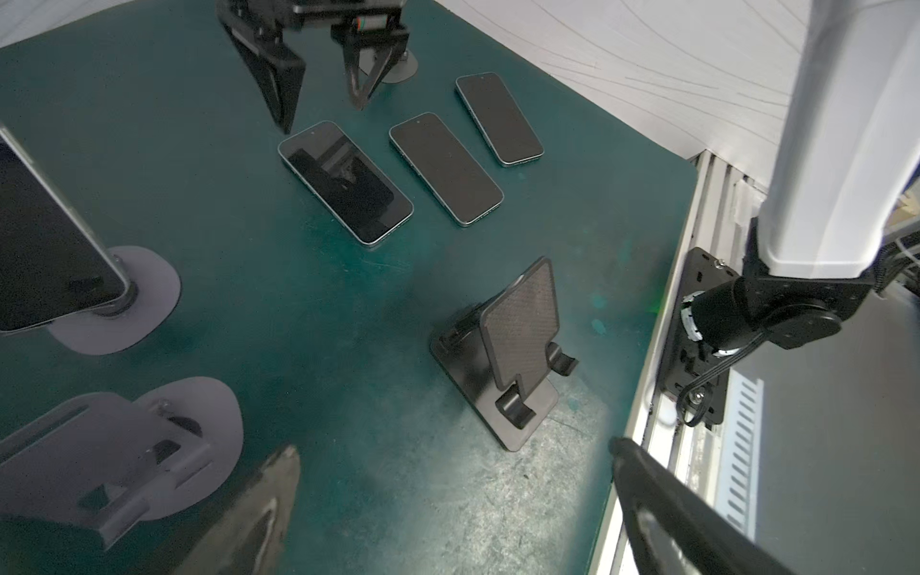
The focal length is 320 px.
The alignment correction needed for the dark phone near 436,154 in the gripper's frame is 2.2 cm left and 3.7 cm up.
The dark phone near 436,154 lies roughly 34.2 cm from the fingertips.
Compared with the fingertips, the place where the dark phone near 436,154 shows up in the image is higher.
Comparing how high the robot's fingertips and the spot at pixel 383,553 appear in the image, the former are higher.
